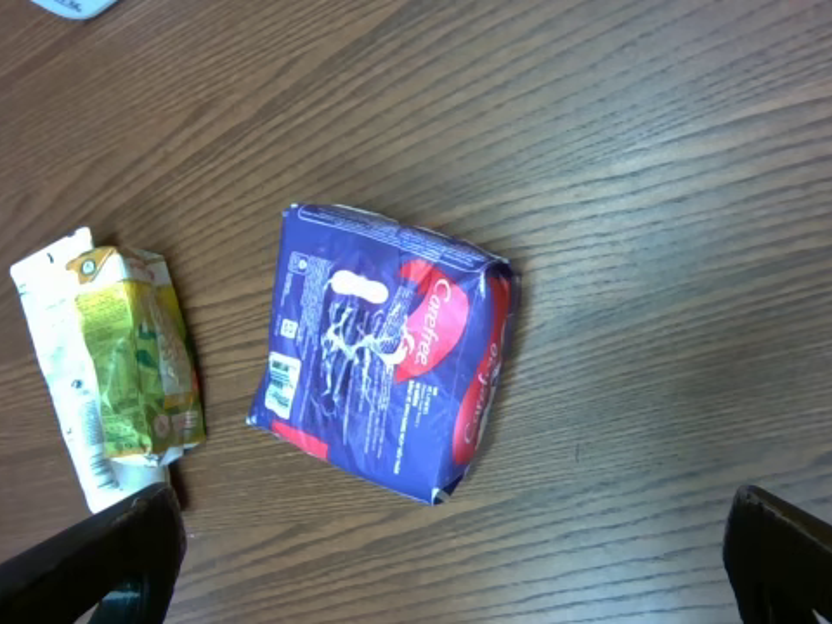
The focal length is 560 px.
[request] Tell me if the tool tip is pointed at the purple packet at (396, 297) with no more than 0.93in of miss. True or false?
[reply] False
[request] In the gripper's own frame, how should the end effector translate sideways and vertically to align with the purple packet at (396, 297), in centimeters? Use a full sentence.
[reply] The sideways and vertical offset from the gripper's axis to the purple packet at (396, 297) is 2.7cm to the left and 3.3cm down.
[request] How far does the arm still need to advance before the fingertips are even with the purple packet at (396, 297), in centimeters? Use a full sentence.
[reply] For the fingertips to be even with the purple packet at (396, 297), the arm must advance 17.2cm.
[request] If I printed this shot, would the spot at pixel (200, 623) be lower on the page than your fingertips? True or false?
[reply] True.
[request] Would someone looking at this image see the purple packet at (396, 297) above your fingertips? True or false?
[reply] True.
